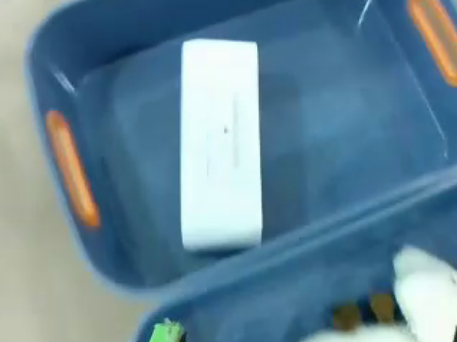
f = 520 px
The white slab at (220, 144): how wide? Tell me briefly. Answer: The white slab at (220, 144) is roughly 0.047 m across.
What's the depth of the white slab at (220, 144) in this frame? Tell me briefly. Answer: The depth of the white slab at (220, 144) is 0.302 m.
